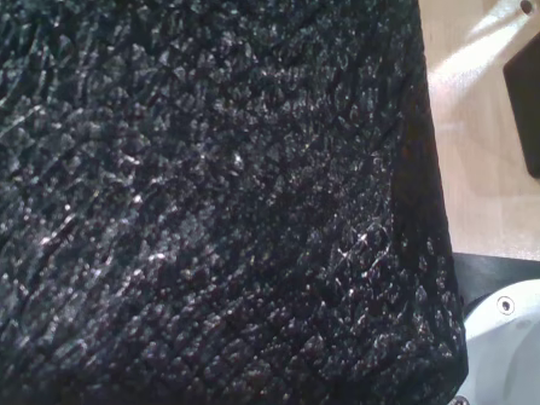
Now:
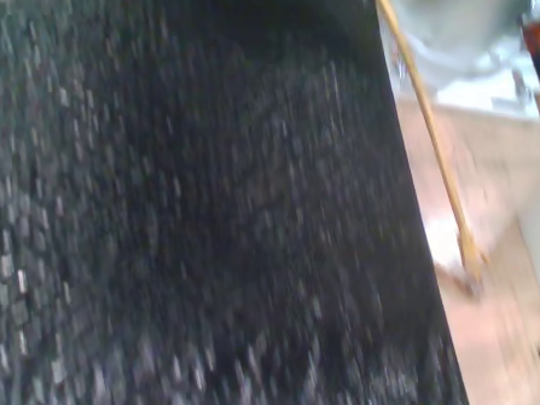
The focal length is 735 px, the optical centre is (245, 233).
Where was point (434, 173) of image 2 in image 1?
out of view
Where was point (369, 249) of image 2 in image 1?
out of view
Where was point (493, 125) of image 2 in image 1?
out of view
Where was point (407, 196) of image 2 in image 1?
out of view
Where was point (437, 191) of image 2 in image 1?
out of view
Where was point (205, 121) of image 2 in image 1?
out of view
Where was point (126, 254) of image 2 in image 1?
out of view
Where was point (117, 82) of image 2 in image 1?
out of view
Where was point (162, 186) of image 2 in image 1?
out of view
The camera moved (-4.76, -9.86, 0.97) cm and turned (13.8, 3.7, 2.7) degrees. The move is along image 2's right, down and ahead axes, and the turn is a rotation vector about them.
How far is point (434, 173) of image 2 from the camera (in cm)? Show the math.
Same point in image 1: out of view, so can't triangulate
Estimated depth ≈ 49.0 cm
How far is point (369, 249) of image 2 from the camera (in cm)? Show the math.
Same point in image 1: out of view, so can't triangulate
Estimated depth ≈ 33.8 cm
